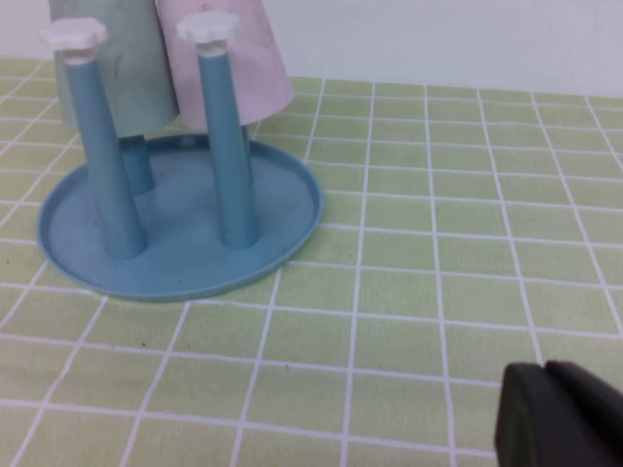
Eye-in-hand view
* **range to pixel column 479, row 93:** 21.4 in
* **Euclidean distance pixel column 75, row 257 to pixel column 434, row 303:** 8.7 in
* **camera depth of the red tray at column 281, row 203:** red tray not found
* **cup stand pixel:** column 293, row 209
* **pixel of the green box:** not found
